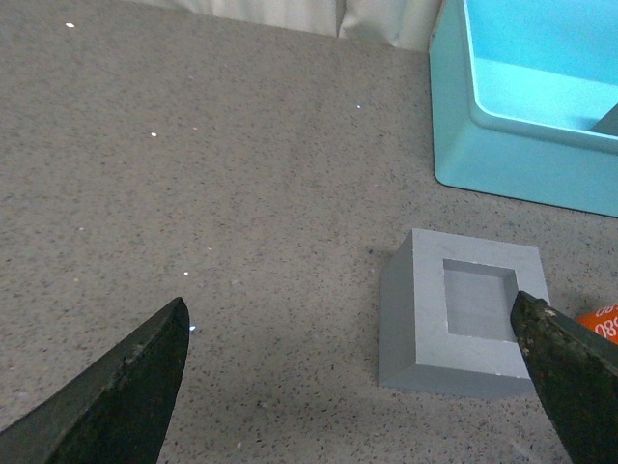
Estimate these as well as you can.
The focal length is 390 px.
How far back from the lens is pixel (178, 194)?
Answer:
34.1 centimeters
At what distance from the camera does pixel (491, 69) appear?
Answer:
49.3 centimeters
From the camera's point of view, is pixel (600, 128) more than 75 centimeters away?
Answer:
no
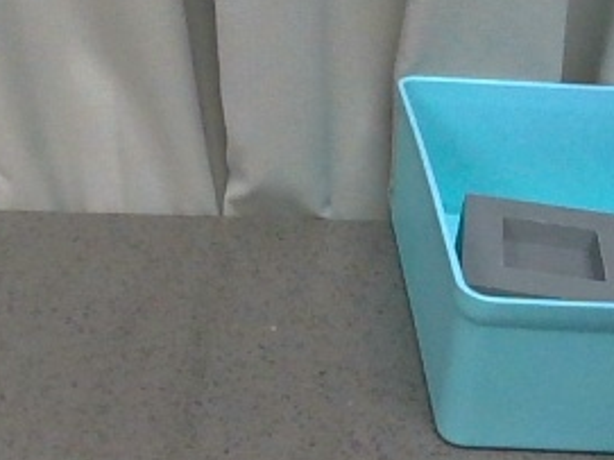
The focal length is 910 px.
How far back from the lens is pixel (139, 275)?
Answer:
57.0 centimeters
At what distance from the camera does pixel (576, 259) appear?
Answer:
48.7 centimeters
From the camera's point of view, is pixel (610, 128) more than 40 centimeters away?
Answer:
yes
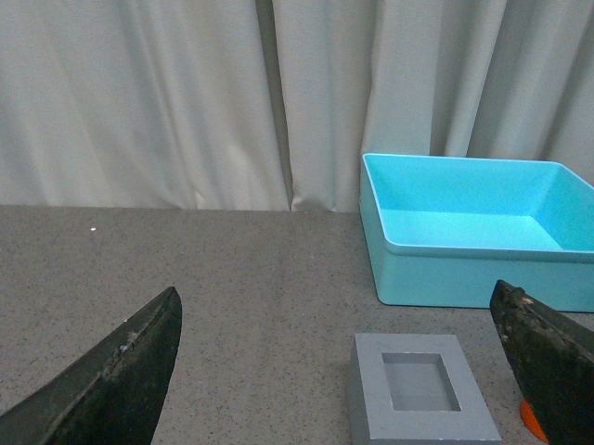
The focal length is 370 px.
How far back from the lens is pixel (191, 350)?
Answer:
39.5 centimeters
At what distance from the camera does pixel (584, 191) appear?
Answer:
53.5 centimeters
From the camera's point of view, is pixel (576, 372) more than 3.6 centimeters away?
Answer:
yes
